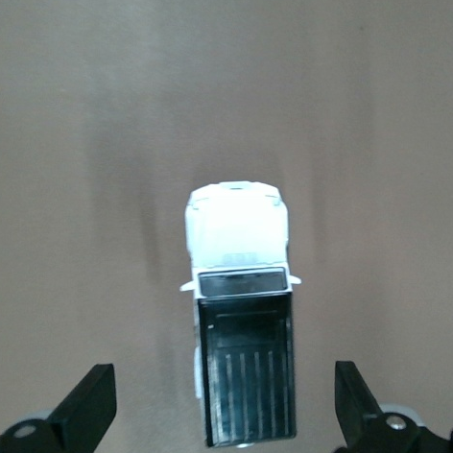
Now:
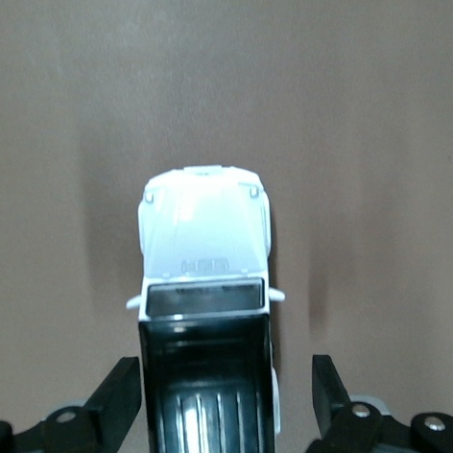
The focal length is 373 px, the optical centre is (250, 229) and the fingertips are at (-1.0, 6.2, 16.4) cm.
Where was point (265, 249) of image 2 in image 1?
[285, 245]
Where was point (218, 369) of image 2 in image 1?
[255, 333]
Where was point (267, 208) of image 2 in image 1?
[285, 214]
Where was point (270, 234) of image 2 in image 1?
[287, 234]
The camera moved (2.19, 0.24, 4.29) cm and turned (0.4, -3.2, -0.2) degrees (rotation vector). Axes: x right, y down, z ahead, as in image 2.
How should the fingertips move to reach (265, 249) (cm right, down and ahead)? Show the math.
In image 1: (285, 245)
Lens distortion: small
Without the rotation = (285, 245) rotated by (-0.4, 3.2, 0.2) degrees = (306, 248)
Disparity in x = 306 - 265 = 41 px
Pixels from centre = 306 - 250 = 56 px
Depth = (focal length × move right - pixels from centre × move ahead) / disparity = (373 × 2.19 - 56 × 4.29) / 41 = (816.87 - 240.24) / 41 = 576.63 / 41 = 14.1 cm
Right of the camera = (x - centre x) × depth / focal length = (265 - 250) × 14.1 / 373 = 0.6 cm
Down from the camera = (y - centre y) × depth / focal length = (249 - 229) × 14.1 / 373 = 0.8 cm
Offset = (right, down, depth) - fingertips = (0.6, 0.8, 14.1) - (-1.0, 6.2, 16.4) = (1.6, -5.4, -2.3) cm
Between the fingers? no
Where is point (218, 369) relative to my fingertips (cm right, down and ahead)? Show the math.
In image 1: (255, 333)
Lens distortion: small
Without the rotation = (255, 333) rotated by (-0.4, 3.2, 0.2) degrees = (276, 336)
Disparity in x = 276 - 218 = 58 px
Pixels from centre = 276 - 250 = 26 px
Depth = (focal length × move right - pixels from centre × move ahead) / disparity = (373 × 2.19 - 26 × 4.29) / 58 = (816.87 - 111.54) / 58 = 705.33 / 58 = 12.2 cm
Right of the camera = (x - centre x) × depth / focal length = (218 - 250) × 12.2 / 373 = -1.0 cm
Down from the camera = (y - centre y) × depth / focal length = (369 - 229) × 12.2 / 373 = 4.6 cm
Offset = (right, down, depth) - fingertips = (-1.0, 4.6, 12.2) - (-1.0, 6.2, 16.4) = (0.0, -1.6, -4.2) cm
Between the fingers? no
